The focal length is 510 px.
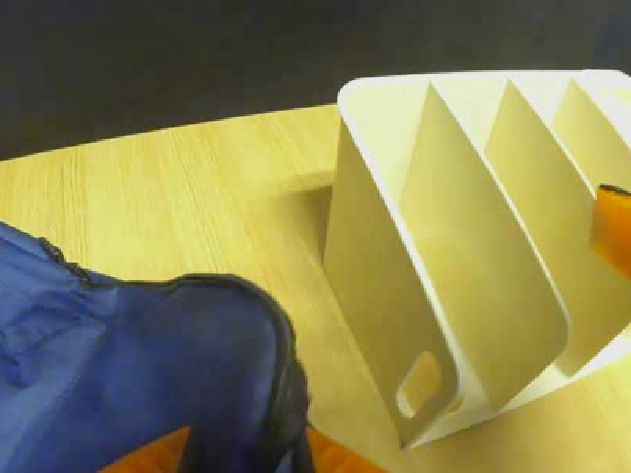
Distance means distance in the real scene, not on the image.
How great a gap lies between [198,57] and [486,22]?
37.8cm

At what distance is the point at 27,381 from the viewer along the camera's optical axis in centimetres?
26.7

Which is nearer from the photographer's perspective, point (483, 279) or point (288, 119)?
point (483, 279)

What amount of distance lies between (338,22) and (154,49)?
0.689 feet

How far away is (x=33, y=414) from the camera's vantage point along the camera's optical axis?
0.820ft

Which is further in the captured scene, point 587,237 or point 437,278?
point 437,278

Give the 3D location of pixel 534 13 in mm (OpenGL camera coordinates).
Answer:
(318, 346, -588)

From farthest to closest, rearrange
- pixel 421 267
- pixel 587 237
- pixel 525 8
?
pixel 525 8 → pixel 587 237 → pixel 421 267

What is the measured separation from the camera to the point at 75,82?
478mm

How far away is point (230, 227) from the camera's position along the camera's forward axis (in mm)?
511

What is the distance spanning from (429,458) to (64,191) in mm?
491

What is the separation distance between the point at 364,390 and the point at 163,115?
1.372 ft

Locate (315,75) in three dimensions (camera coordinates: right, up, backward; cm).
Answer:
(0.5, 22.4, -59.0)

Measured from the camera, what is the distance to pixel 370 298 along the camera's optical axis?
0.378 meters

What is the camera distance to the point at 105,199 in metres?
0.521

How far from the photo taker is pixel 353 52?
0.573 m

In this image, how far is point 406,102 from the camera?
0.386 metres

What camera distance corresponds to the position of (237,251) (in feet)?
1.608

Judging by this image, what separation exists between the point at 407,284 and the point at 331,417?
0.156 m

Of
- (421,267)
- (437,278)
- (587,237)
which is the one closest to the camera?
(421,267)

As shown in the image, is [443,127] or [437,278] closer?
[443,127]

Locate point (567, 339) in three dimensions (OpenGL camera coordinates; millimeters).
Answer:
(164, -73, -287)

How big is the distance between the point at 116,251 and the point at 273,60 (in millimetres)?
302
